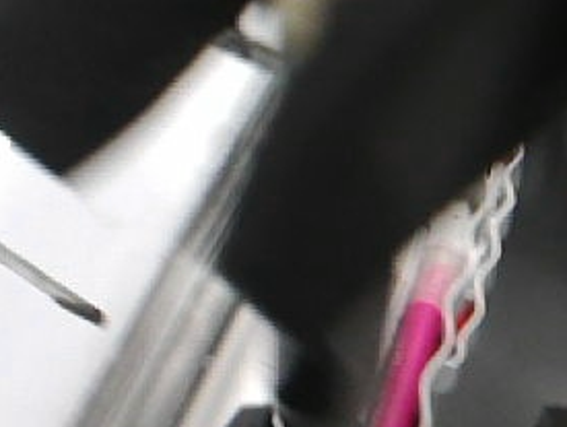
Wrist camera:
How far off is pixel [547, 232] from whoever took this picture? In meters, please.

1.196 m

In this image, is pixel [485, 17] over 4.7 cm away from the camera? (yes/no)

yes

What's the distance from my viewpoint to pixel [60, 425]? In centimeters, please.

22.2 cm

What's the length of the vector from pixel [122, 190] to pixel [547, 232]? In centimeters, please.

100.8 cm

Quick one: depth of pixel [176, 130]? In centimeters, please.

27.0 cm

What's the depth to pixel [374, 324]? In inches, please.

3.7 in

